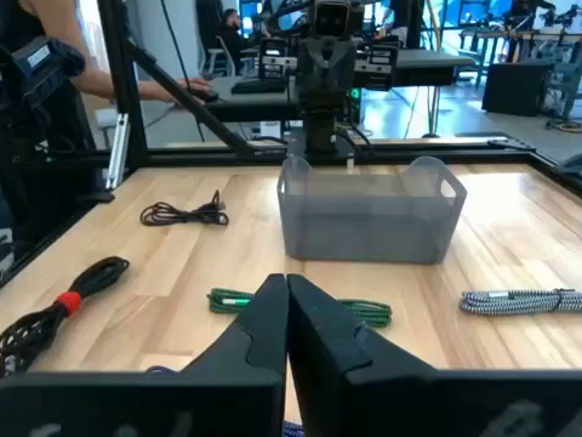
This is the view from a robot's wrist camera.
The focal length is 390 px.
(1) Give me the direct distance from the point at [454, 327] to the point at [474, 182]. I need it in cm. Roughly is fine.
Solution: 38 cm
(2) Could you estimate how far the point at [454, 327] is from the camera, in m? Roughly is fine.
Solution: 0.36 m
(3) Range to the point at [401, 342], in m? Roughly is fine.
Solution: 0.34 m
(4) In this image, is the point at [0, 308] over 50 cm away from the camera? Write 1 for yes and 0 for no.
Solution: 0
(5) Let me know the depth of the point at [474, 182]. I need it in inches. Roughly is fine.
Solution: 26 in
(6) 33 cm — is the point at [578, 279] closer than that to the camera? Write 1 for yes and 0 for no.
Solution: 0
